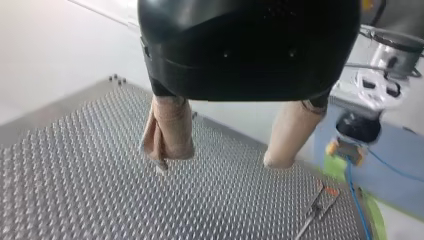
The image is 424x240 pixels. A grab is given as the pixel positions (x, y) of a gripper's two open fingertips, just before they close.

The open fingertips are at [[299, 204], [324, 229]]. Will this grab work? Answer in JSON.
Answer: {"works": true}

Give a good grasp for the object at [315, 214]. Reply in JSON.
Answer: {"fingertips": [[302, 209], [319, 224]]}

